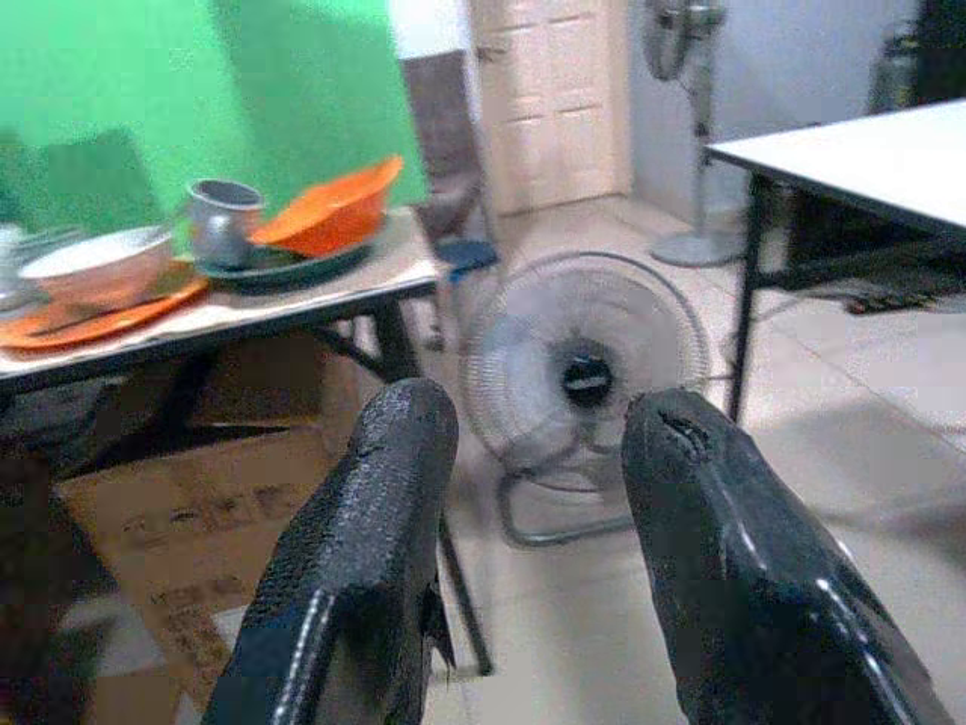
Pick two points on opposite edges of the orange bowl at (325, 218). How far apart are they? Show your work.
Actual size: about 14.6 cm
Endpoints: (259, 244), (385, 196)
Size in pixels = sqrt((385 - 259)^2 + (244 - 196)^2) = 135 px
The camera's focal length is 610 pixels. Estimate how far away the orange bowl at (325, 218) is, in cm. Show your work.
Distance from the camera = focal length * actual size / size in pixels = 610 * 14.6 / 135 = 66.0 cm
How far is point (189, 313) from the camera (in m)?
0.64
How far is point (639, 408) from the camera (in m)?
0.10
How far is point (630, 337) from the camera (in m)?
1.11
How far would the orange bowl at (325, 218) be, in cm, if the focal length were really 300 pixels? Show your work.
Distance from the camera = focal length * actual size / size in pixels = 300 * 14.6 / 135 = 32.4 cm
